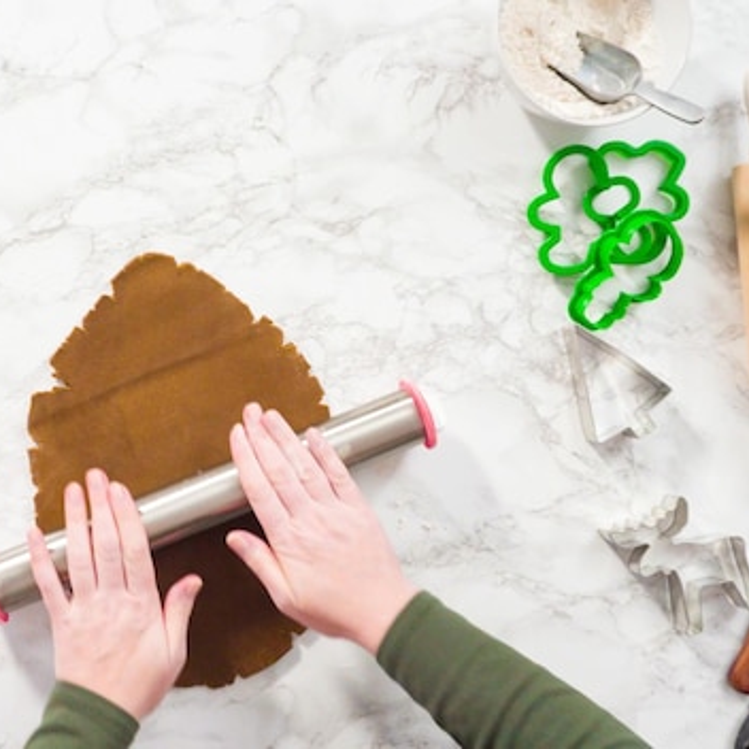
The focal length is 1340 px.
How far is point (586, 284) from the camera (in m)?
0.975
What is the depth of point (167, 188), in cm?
98.0
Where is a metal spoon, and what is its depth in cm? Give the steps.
Position in the image: (622, 79)
Edges: (552, 64), (705, 115)
Apparent size = √((705 − 552)² + (115 − 64)²) = 161 px
Real size ≈ 11.2 cm
Depth = focal length × real size / apparent size = 1340 × 11.2 / 161 = 93.2 cm
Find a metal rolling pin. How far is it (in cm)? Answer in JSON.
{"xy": [207, 496], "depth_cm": 91.5}
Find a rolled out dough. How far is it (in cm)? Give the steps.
Position in the image: (173, 433)
Edges: (135, 262), (228, 679)
Apparent size = √((228 − 135)² + (679 − 262)²) = 427 px
Real size ≈ 31.0 cm
Depth = focal length × real size / apparent size = 1340 × 31.0 / 427 = 97.3 cm
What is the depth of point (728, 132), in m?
1.002
